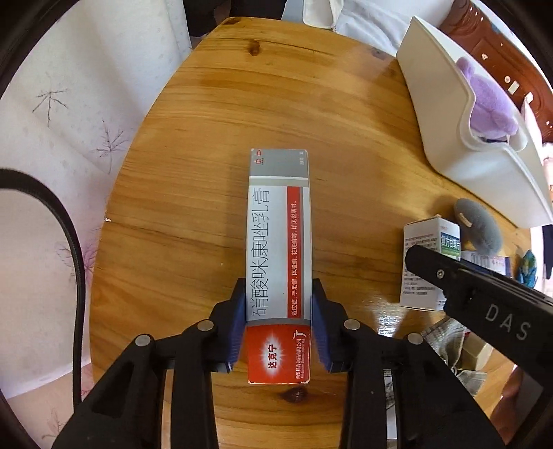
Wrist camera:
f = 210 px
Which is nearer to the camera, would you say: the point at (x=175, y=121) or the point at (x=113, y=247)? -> When the point at (x=175, y=121) and the point at (x=113, y=247) are compared by distance to the camera, the closer is the point at (x=113, y=247).
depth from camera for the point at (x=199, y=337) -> From the lens, the point at (x=199, y=337) is about 0.071 m away.
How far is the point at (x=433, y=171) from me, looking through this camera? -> The camera sees the point at (x=433, y=171) at a depth of 0.183 m.
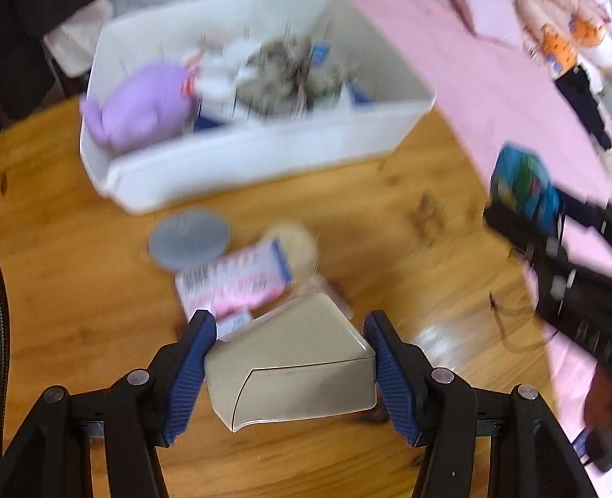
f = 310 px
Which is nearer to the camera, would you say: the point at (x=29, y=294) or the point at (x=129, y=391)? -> When the point at (x=29, y=294) and the point at (x=129, y=391) are compared by distance to the camera, the closer is the point at (x=129, y=391).
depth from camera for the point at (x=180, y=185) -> From the lens, the point at (x=180, y=185) is about 0.227 m away.
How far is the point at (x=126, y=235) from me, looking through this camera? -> The camera sees the point at (x=126, y=235) at a depth of 0.235 m.
